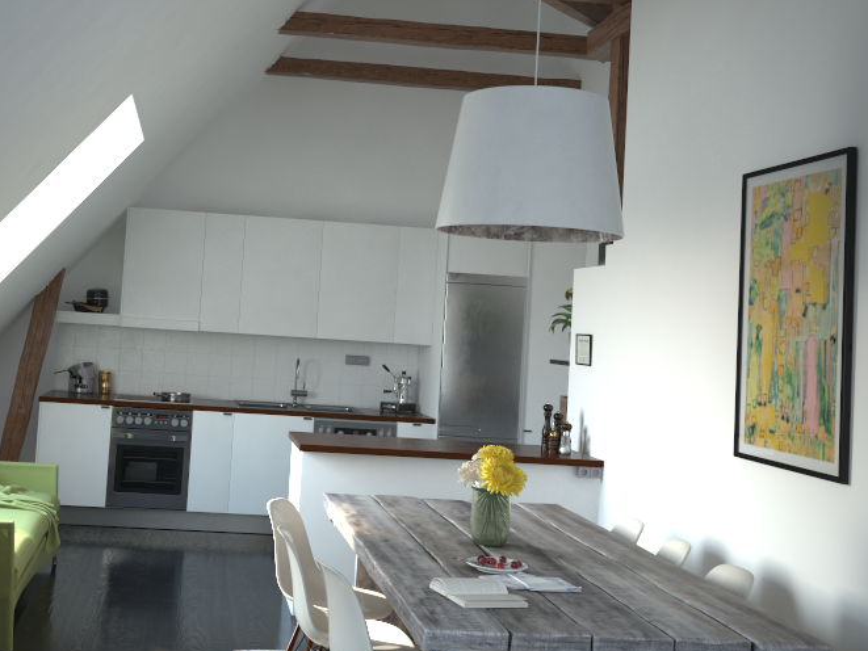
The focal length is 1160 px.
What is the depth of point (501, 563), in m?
3.872
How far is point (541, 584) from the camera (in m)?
3.682
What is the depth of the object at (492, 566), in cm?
387.7
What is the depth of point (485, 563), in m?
3.857
